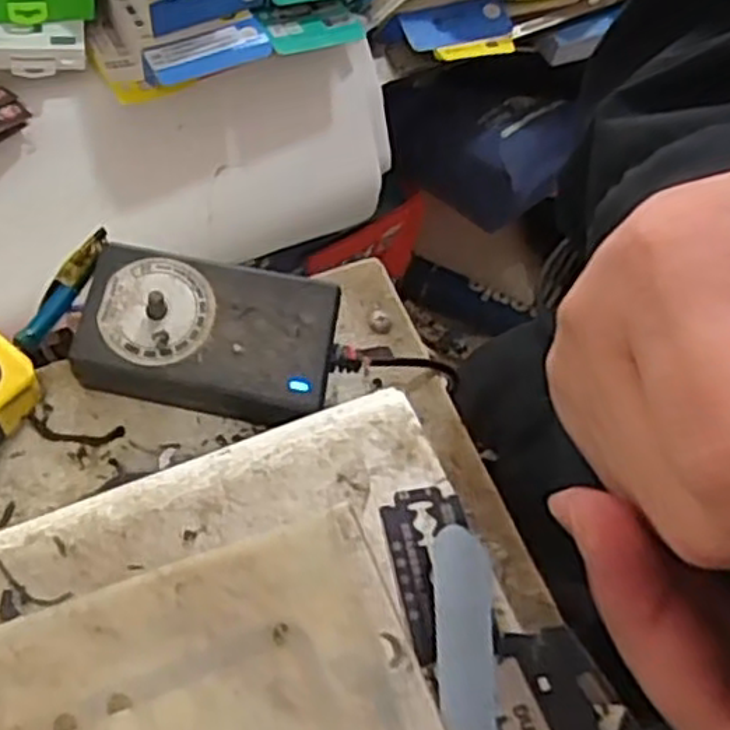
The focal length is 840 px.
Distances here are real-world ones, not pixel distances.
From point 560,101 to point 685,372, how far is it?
39.53 inches

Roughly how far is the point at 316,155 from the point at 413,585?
71.6cm

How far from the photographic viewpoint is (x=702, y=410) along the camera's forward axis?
169 mm

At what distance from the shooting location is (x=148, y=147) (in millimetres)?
829

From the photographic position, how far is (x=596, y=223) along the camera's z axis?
0.797ft

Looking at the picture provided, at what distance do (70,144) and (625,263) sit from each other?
732mm

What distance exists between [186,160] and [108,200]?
0.093m

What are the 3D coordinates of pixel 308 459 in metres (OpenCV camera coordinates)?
(-0.016, 0.024, 0.237)

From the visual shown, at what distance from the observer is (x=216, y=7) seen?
768mm

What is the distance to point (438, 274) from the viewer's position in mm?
1436

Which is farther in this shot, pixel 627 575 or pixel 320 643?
pixel 627 575

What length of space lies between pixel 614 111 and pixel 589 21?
32.37 inches

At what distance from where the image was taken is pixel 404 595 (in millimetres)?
231

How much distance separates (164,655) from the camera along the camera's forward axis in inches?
6.60

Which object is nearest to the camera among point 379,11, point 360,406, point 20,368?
point 360,406

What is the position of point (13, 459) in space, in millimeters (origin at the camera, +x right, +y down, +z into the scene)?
(-126, 34, 297)

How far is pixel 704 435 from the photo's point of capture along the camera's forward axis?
17.0 centimetres

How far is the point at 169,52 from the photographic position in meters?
0.749

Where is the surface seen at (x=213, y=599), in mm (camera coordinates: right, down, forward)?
(-30, 44, 172)

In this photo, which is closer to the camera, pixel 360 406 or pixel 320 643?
pixel 320 643

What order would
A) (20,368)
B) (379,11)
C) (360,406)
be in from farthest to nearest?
(379,11) → (20,368) → (360,406)

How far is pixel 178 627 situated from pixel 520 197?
0.959m
